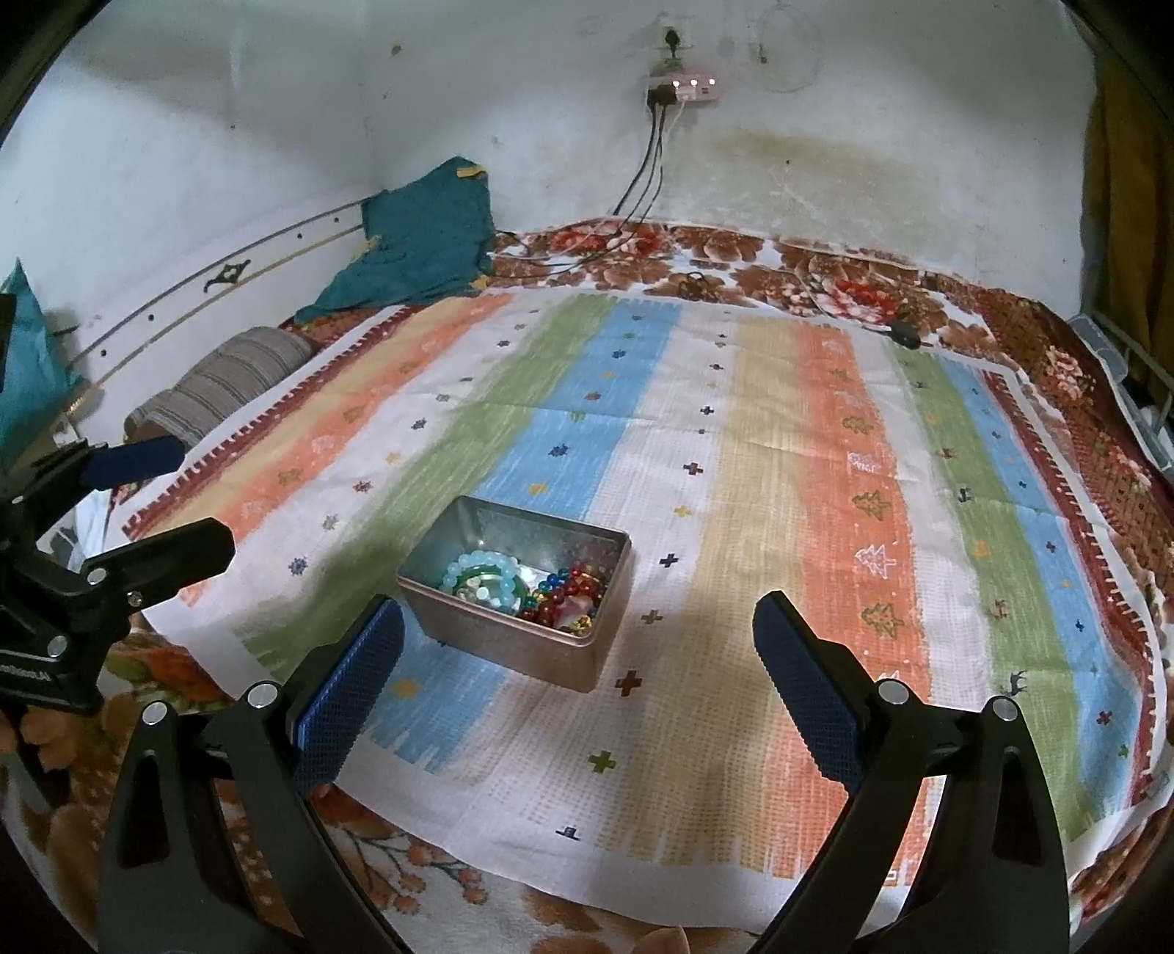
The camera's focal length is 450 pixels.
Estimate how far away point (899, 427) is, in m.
0.477
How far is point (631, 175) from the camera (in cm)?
93.2
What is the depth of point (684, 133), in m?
0.815
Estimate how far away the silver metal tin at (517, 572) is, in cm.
32.8
